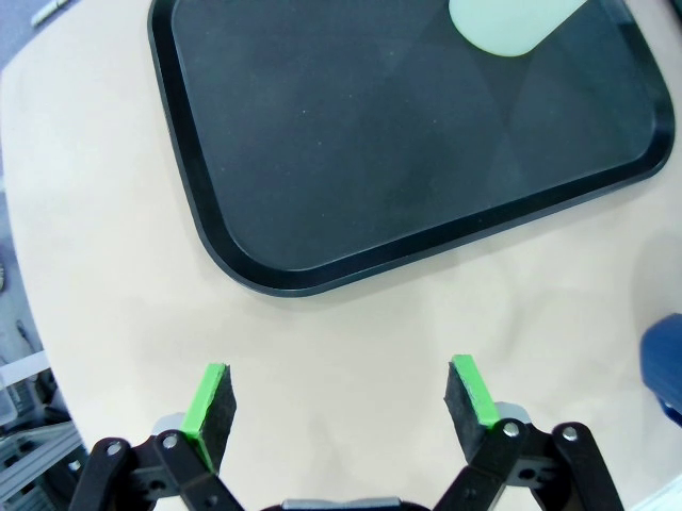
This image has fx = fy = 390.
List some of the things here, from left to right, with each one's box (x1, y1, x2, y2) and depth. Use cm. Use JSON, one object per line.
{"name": "black tray", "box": [149, 0, 675, 296], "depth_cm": 22.1}
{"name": "light green cup", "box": [450, 0, 587, 56], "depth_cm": 17.6}

